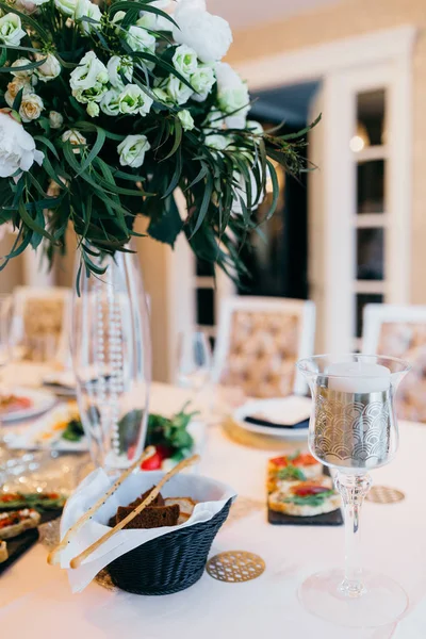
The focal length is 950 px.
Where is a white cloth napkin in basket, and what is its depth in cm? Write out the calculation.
Pixel: (125, 496)
Endpoints: (61, 554), (218, 481)
Apparent span = √((218 − 61)² + (554 − 481)²) = 173 px
Physical span ≈ 21.4 cm
Depth = focal length × physical span / apparent span = 950 × 21.4 / 173 = 117.5 cm
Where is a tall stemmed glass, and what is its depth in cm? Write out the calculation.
Pixel: (353, 455)
Endpoints: (353, 355), (355, 625)
Apparent span = √((355 − 353)² + (625 − 355)²) = 270 px
Physical span ≈ 32.2 cm
Depth = focal length × physical span / apparent span = 950 × 32.2 / 270 = 113.3 cm
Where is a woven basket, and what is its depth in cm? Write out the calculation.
Pixel: (168, 559)
Endpoints: (117, 587), (228, 513)
Apparent span = √((228 − 117)² + (587 − 513)²) = 133 px
Physical span ≈ 15.9 cm
Depth = focal length × physical span / apparent span = 950 × 15.9 / 133 = 113.6 cm
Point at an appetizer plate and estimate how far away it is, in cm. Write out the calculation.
Pixel: (48, 432)
Endpoints: (6, 442), (83, 436)
Apparent span = √((83 − 6)² + (442 − 436)²) = 77 px
Physical span ≈ 14.1 cm
Depth = focal length × physical span / apparent span = 950 × 14.1 / 77 = 174.0 cm
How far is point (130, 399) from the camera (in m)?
1.50
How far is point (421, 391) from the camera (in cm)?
208.5
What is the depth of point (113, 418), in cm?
149.0
